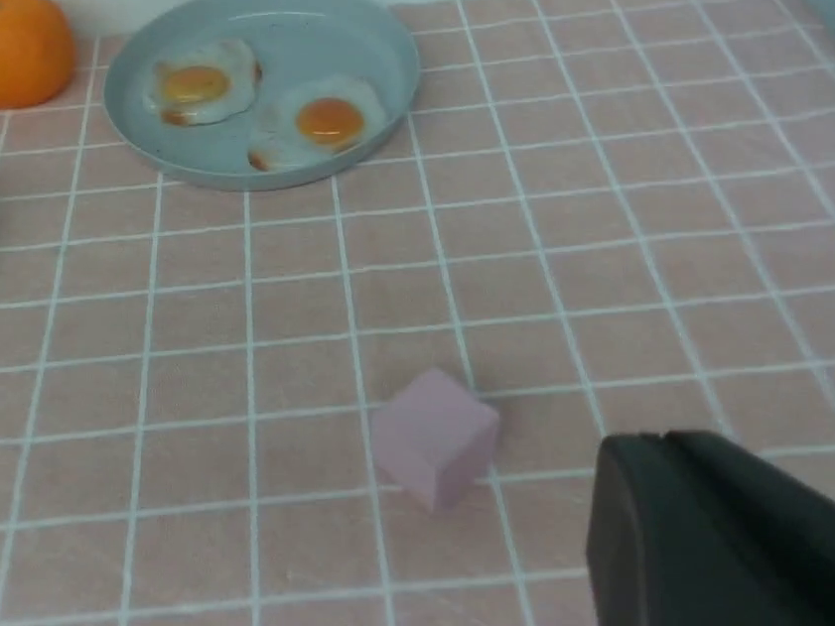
- How wide does the hand have to open to take the pink cube, in millimetres? Answer in JSON.
- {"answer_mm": 47}
